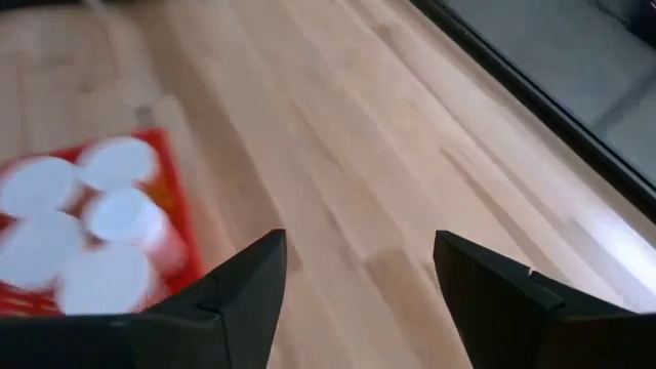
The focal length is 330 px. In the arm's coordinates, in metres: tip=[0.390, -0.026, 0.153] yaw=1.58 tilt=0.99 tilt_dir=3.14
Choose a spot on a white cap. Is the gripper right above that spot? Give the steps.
White cap: pixel (39, 186)
Where the gripper would land: (344, 340)
Gap right in the image ≈ -0.196 m
Gap up in the image ≈ 0.072 m
Image right, in the arm's axes = (cos(yaw), sin(yaw)) = (cos(1.58), sin(1.58)) = (-0.009, 1.000)
Image up, in the arm's axes = (-sin(yaw), cos(yaw)) = (-1.000, -0.009)
Move = gap right × image right + gap up × image up = -0.196 × (-0.009, 1.000) + 0.072 × (-1.000, -0.009) = (-0.070, -0.197) m
Target = tip + move = (0.390, -0.026) + (-0.070, -0.197) = (0.320, -0.223) m
Distance to move = √((-0.070)² + (-0.197)²) = 0.209 m
Lined up (within 0.02 m)? 0.209 ≥ 0.02, so no
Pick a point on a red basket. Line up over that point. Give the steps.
Red basket: pixel (14, 301)
Where the gripper would land: (344, 340)
Gap right in the image ≈ -0.193 m
Gap up in the image ≈ 0.007 m
Image right, in the arm's axes = (cos(yaw), sin(yaw)) = (cos(1.58), sin(1.58)) = (-0.009, 1.000)
Image up, in the arm's axes = (-sin(yaw), cos(yaw)) = (-1.000, -0.009)
Move = gap right × image right + gap up × image up = -0.193 × (-0.009, 1.000) + 0.007 × (-1.000, -0.009) = (-0.005, -0.193) m
Target = tip + move = (0.390, -0.026) + (-0.005, -0.193) = (0.385, -0.219) m
Distance to move = √((-0.005)² + (-0.193)²) = 0.193 m
Lined up before moving (within 0.02 m)? 0.193 ≥ 0.02, so no
